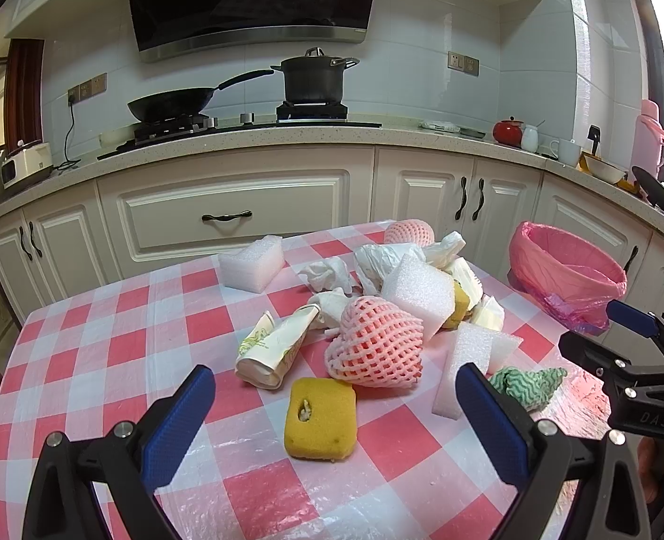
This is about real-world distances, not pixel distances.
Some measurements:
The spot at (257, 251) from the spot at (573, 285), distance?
47.1 cm
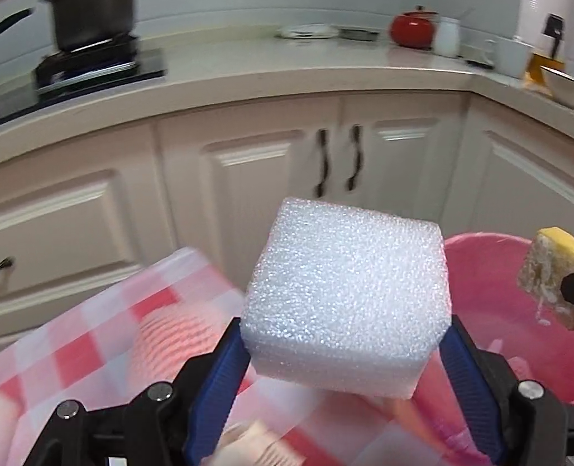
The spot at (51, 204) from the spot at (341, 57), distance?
55.0 cm
